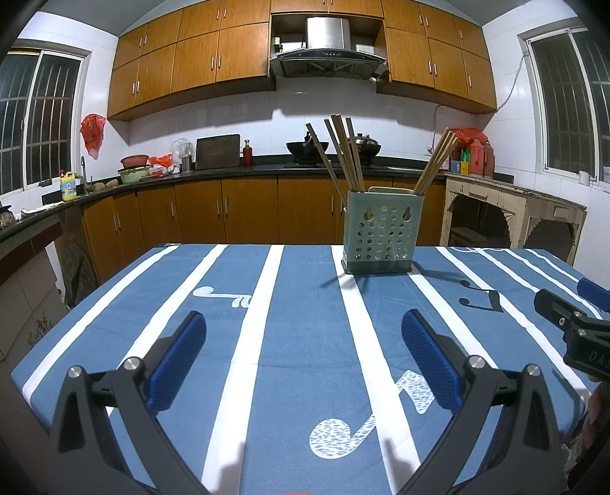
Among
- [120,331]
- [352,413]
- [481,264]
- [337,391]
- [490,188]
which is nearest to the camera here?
[352,413]

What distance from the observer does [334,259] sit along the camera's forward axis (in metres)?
0.466

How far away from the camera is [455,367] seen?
0.063 m

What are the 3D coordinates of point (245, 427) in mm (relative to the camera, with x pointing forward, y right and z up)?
(146, -48, -145)

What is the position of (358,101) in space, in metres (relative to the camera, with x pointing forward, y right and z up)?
(1.758, 0.463, 1.276)

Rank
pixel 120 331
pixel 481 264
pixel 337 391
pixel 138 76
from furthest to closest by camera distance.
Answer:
pixel 138 76
pixel 481 264
pixel 120 331
pixel 337 391

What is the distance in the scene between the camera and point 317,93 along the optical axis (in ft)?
5.719

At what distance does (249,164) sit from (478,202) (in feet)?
6.212

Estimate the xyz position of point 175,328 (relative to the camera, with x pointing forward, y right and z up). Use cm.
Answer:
(25.6, -16.4, -10.2)

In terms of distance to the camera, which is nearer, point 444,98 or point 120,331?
point 120,331

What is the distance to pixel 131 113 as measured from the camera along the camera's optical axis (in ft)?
5.113

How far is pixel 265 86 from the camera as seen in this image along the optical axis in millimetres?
1606

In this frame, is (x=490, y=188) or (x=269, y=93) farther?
(x=269, y=93)

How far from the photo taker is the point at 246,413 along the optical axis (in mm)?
160

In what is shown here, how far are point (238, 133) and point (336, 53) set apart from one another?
1.080m

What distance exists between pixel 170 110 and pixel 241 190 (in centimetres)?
135.7

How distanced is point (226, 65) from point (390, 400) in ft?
6.650

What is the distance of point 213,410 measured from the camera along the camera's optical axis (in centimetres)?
15.8

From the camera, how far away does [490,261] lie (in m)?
0.445

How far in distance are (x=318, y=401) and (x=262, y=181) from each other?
1439 mm

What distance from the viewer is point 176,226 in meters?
1.581

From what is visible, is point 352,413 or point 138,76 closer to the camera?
point 352,413

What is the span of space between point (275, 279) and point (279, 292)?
4.2 centimetres
